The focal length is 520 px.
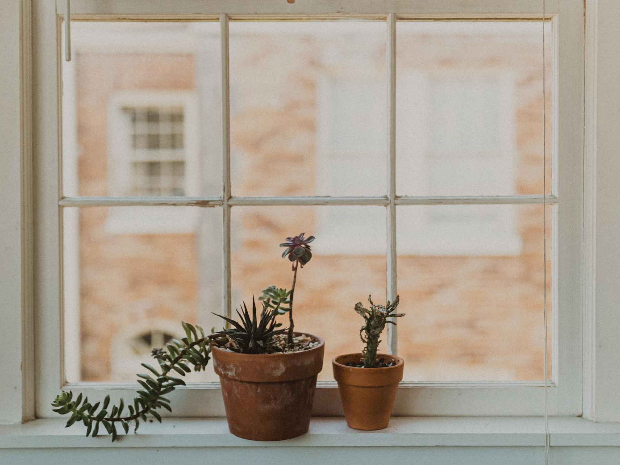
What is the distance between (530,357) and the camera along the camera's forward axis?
413 centimetres

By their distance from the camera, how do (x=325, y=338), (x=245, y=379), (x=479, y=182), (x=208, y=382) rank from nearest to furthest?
(x=245, y=379)
(x=208, y=382)
(x=325, y=338)
(x=479, y=182)

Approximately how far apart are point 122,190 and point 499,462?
13.8ft

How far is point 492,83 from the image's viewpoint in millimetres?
4631

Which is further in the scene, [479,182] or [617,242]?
[479,182]

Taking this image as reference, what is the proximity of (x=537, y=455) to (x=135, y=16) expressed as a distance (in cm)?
131

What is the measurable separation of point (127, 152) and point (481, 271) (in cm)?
325

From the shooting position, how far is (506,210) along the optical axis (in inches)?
178

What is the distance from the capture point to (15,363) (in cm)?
113

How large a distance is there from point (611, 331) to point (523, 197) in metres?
0.34

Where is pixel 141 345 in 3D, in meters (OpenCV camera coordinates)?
(-1.47, 0.99, 4.51)

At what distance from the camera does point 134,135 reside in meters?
4.59

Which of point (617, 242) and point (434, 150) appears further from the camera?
point (434, 150)

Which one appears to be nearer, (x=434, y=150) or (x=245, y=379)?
(x=245, y=379)

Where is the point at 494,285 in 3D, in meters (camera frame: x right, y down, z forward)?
(1.58, 0.45, 4.42)

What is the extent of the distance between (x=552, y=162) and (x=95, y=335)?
417 cm

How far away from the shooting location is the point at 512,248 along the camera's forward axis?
430 centimetres

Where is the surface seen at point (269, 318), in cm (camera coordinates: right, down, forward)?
(-8, 18, 108)

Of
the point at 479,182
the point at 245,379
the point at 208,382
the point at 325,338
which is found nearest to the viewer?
the point at 245,379

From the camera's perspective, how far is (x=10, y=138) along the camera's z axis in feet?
3.68

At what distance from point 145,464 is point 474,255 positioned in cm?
377

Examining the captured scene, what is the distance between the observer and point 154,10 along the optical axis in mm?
1170

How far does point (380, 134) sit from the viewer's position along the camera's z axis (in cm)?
468
